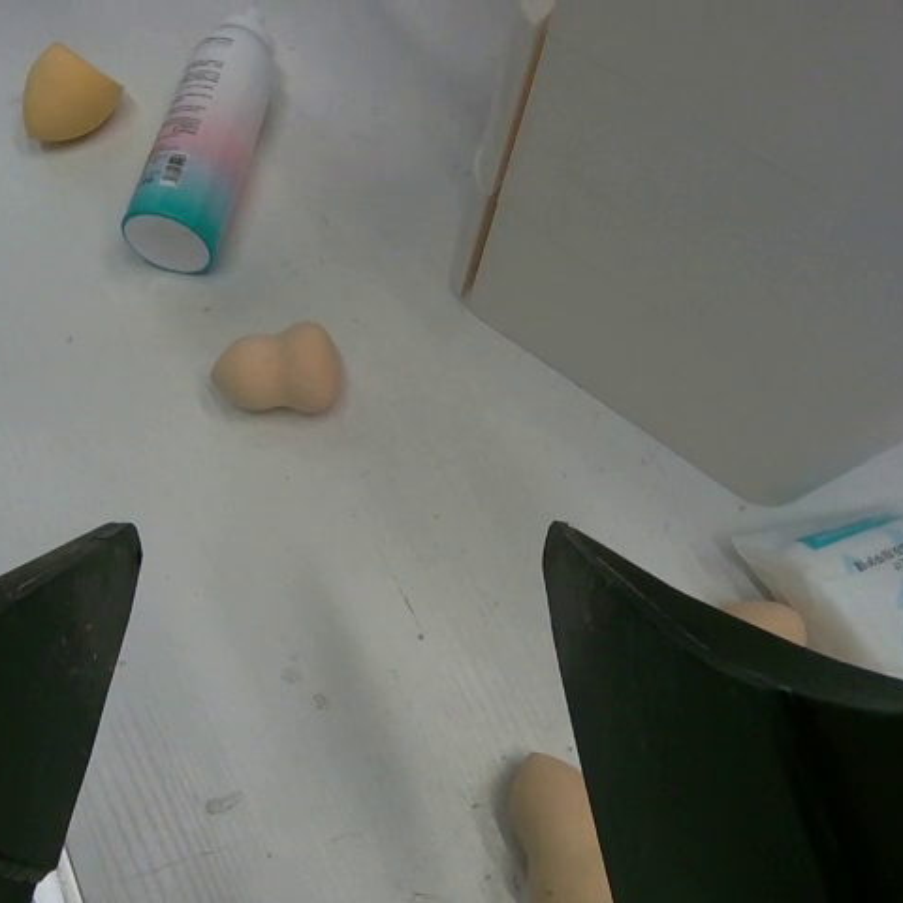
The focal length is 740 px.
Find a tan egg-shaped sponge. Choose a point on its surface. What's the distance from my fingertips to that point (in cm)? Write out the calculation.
Where the fingertips would meet: pixel (339, 544), depth ~ 14.9 cm
Tan egg-shaped sponge: pixel (72, 98), depth ~ 36.6 cm
Forward = object depth - fingertip depth = 36.6 - 14.9 = 21.7 cm
Right of the fingertips ~ -14.4 cm
Down from the fingertips ~ -19.9 cm
Distance = sqrt(forward**2 + right**2 + down**2) = sqrt(21.7**2 + (-14.4)**2 + (-19.9)**2) = 32.8 cm
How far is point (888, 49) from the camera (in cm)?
17.1
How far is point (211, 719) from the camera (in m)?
0.289
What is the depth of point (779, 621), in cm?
27.9
